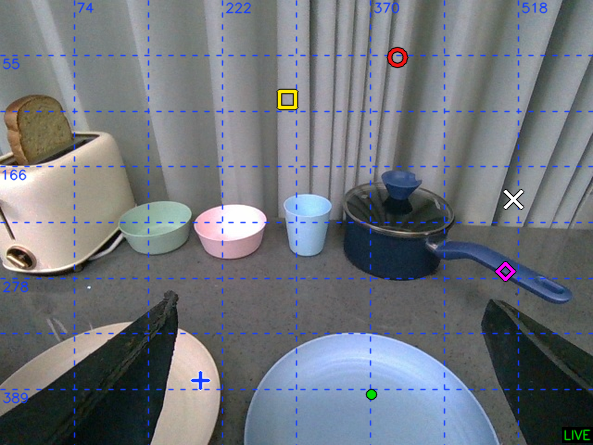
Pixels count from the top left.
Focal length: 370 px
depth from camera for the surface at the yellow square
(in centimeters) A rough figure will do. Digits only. 58
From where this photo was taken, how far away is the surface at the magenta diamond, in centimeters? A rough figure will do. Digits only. 43
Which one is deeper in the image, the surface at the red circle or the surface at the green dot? surface at the red circle
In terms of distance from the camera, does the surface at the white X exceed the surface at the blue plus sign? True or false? true
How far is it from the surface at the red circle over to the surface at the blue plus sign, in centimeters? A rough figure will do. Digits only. 51
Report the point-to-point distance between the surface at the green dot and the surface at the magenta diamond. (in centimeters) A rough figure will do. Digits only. 21
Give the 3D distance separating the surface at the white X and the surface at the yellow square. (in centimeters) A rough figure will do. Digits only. 45
